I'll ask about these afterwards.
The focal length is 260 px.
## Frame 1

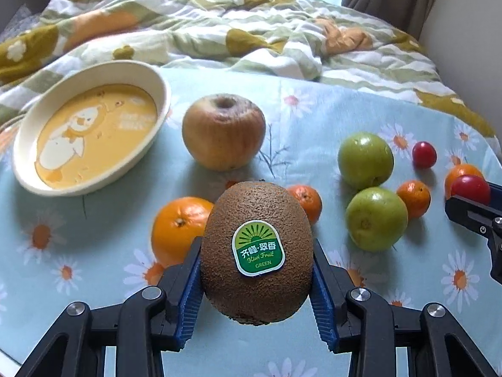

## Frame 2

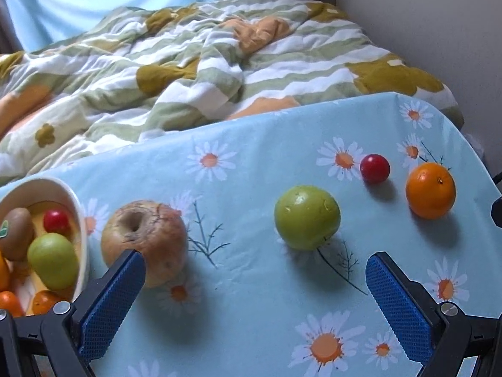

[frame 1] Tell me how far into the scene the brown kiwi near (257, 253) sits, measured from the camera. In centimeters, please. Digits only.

9

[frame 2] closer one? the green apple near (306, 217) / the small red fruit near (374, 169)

green apple

